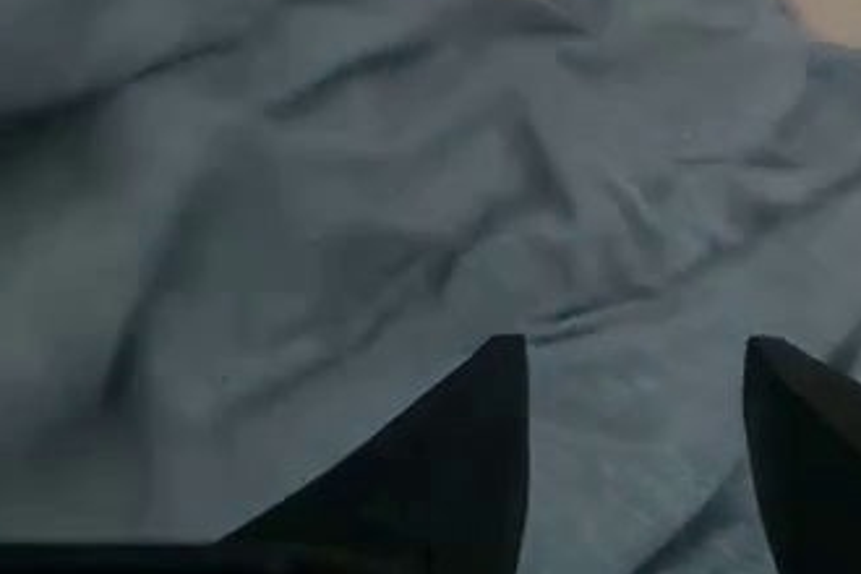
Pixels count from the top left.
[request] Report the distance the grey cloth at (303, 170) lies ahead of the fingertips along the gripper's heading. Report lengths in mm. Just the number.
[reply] 190
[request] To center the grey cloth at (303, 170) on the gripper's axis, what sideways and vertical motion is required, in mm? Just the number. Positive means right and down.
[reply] -101, 32
